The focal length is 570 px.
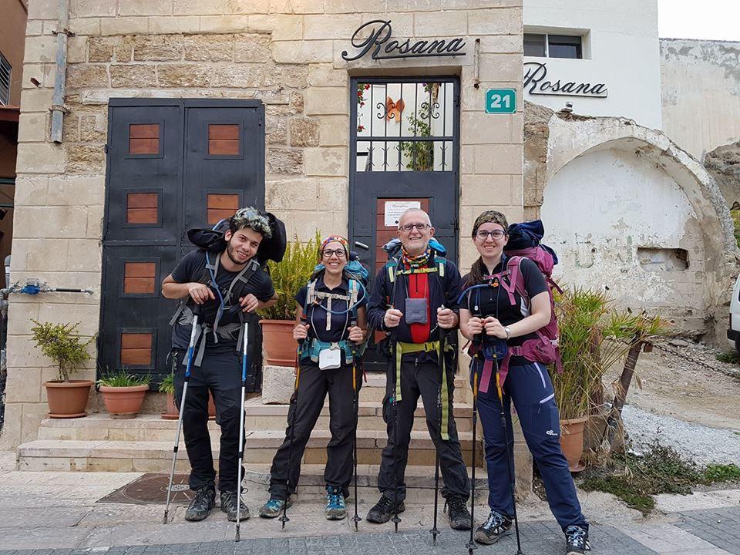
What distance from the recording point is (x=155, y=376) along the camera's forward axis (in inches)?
224

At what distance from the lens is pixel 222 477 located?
3.76 metres

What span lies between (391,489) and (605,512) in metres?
1.51

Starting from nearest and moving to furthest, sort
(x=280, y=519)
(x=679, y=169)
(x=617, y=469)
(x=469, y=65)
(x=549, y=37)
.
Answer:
1. (x=280, y=519)
2. (x=617, y=469)
3. (x=469, y=65)
4. (x=679, y=169)
5. (x=549, y=37)

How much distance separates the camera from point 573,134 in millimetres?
11070

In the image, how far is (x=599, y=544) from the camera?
3.32 m

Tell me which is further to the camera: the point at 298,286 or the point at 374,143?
the point at 374,143

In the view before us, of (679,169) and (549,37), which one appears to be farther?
(549,37)

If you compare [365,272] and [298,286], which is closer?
[365,272]

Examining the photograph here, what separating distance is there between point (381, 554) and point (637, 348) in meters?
2.81

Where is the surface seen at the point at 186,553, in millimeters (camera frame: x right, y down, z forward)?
(-1020, 1529, 3145)

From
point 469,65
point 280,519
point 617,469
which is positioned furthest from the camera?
point 469,65

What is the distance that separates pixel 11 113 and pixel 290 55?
150 inches

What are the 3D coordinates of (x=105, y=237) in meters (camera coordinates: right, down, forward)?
(-2.69, -0.41, 5.77)

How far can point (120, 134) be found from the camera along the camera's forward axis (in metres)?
5.87

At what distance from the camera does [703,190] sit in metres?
11.1

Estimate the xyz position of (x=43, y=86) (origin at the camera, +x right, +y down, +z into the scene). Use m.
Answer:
(-3.36, -1.96, 5.83)

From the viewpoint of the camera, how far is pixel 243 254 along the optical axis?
12.3 feet

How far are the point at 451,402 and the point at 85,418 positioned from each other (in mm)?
3628

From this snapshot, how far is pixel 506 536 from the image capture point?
11.2 feet

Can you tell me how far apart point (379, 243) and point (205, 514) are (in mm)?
3065

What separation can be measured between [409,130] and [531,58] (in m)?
10.4

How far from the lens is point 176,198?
581cm
